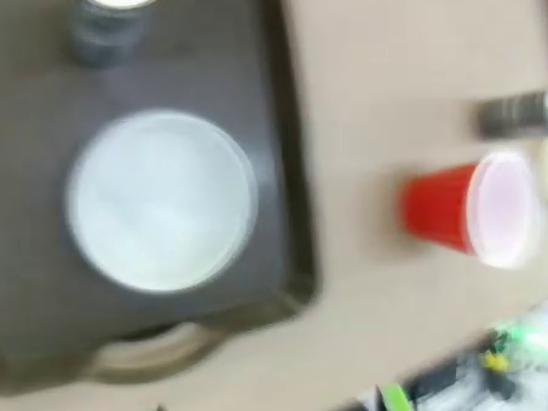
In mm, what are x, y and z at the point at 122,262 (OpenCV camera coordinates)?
(-110, 41, 305)

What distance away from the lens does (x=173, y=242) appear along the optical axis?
0.321m

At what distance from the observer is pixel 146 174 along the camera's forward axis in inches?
12.23

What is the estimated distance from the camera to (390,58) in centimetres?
42.1

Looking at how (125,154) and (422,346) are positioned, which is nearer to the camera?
(125,154)

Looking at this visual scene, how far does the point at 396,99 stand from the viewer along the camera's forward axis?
42.7cm

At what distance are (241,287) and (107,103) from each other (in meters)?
0.188

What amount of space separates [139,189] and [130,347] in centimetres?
12.9

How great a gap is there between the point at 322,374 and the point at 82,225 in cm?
27.4

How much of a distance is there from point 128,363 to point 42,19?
0.281m

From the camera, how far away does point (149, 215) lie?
1.026 feet

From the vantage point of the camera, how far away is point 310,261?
1.232 ft

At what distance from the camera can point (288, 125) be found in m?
0.359

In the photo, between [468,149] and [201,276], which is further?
[468,149]

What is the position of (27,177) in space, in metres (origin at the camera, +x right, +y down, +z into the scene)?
(-0.176, -0.024, 0.281)

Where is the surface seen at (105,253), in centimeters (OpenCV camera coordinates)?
(-12.2, 3.4, 30.2)

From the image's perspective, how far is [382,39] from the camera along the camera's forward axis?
0.415 meters

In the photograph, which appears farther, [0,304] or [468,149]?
[468,149]

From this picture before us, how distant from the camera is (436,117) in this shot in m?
0.456

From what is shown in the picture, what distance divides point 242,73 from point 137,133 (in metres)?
0.111

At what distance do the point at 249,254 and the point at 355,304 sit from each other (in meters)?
0.127
